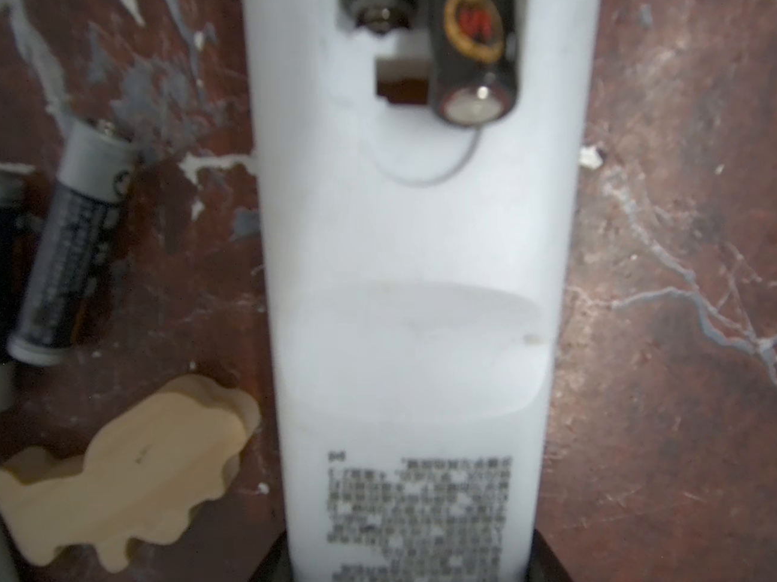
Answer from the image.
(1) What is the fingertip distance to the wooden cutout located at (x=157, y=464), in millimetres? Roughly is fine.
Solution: 57
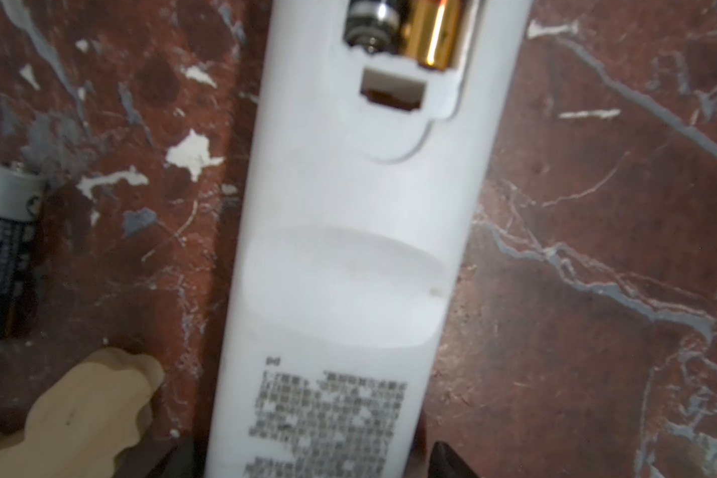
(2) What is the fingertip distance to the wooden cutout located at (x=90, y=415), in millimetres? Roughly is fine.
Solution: 57
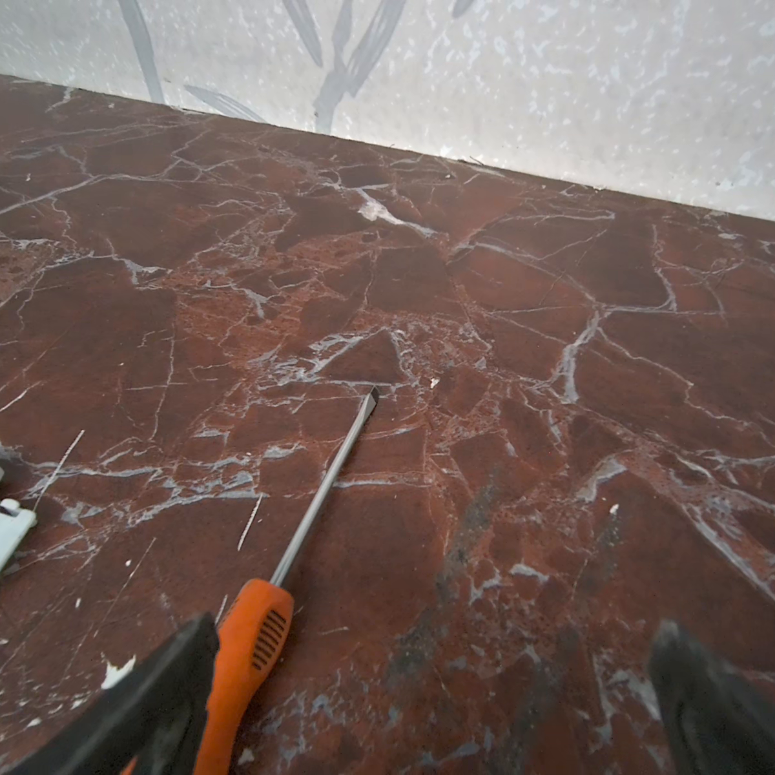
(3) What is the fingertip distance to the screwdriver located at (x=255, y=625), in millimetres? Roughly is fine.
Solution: 75
